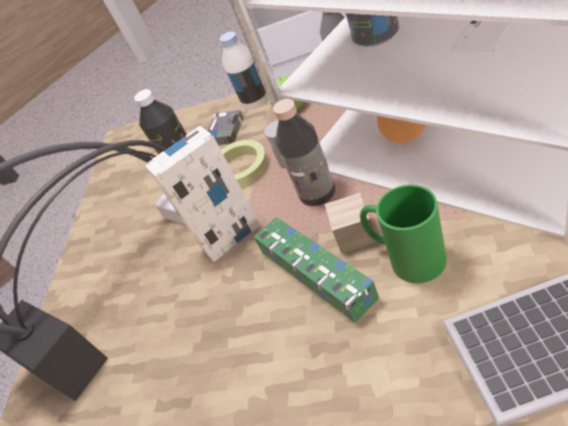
- Could you estimate how far the box seen at (225, 126) is from the camera?
[A] 41 inches [B] 67 inches [C] 110 inches
- A
- distance the box seen at (225, 126) and the bottle seen at (303, 155)
[A] 19 inches [B] 12 inches
- B
- Can you tell how far the spot at (160, 183) is from the camera?
[A] 28 inches [B] 46 inches
- A
- Give me the range from the camera to the bottle seen at (303, 155).
[A] 6 inches [B] 17 inches [C] 10 inches [D] 30 inches
- D
